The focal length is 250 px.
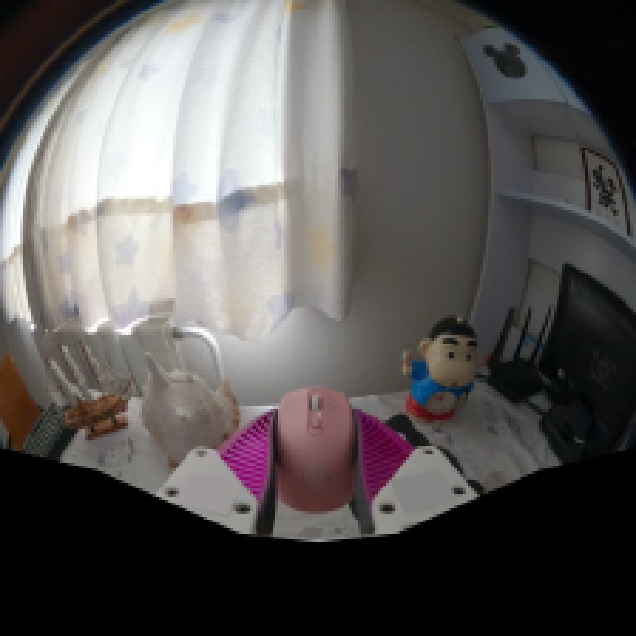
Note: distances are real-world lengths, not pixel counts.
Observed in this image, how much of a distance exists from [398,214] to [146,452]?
0.783 m

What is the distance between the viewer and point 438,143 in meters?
0.501

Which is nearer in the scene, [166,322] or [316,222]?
[316,222]

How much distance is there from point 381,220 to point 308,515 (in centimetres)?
64.1

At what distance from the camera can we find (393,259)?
2.064 ft

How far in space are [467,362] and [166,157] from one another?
0.788m

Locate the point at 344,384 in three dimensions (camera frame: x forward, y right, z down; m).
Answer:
(0.786, 0.087, 0.220)

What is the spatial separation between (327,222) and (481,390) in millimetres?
562

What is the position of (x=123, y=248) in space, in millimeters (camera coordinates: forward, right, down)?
(455, -485, -171)

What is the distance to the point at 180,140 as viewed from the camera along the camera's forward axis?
0.355 meters

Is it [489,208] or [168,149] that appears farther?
[489,208]

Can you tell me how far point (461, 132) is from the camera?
483 millimetres

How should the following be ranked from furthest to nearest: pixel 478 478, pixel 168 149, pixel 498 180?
pixel 498 180 → pixel 168 149 → pixel 478 478

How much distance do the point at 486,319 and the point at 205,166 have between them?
921mm

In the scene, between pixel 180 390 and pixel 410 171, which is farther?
pixel 410 171

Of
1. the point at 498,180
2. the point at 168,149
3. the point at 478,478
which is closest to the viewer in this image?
the point at 478,478

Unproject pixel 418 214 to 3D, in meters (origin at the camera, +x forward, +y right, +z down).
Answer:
(0.584, 0.267, -0.274)

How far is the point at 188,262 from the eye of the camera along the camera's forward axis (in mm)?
478

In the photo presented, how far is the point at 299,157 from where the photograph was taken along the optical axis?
1.605 feet

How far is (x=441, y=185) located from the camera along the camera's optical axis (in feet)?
1.823

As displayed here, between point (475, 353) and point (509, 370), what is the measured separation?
1.095 ft

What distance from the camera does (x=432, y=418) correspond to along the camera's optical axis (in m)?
0.440

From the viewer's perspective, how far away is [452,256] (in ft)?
2.117
